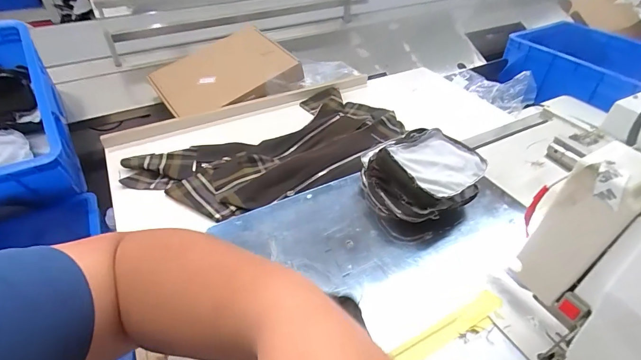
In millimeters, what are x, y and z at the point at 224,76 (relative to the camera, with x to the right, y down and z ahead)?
(-287, -311, 1059)

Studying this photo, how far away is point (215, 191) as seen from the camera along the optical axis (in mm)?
581

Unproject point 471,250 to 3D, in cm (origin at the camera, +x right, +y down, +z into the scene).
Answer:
(20.7, 9.6, 48.3)

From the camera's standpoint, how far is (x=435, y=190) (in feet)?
1.561

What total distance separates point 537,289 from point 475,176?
0.239 meters

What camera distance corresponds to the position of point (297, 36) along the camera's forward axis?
1201mm

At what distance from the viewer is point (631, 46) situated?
1167 mm

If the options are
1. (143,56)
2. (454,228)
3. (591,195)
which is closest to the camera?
(591,195)

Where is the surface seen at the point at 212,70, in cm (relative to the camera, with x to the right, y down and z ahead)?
(-32.0, -32.4, 104.1)

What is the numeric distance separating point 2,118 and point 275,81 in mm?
596

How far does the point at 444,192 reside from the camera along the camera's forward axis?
479 mm

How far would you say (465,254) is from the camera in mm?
478

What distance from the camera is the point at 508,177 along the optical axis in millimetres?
654

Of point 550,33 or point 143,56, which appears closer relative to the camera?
point 143,56

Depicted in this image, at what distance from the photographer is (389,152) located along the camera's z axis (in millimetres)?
509

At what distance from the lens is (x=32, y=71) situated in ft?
2.560

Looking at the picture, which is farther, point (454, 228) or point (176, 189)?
point (176, 189)

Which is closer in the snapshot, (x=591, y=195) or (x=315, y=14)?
(x=591, y=195)

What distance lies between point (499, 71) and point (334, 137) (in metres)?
0.851

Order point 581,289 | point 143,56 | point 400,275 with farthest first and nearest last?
point 143,56 > point 400,275 > point 581,289

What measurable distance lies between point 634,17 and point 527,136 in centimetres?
131.2

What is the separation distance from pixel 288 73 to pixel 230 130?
0.713ft

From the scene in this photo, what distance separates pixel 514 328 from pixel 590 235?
0.209 meters
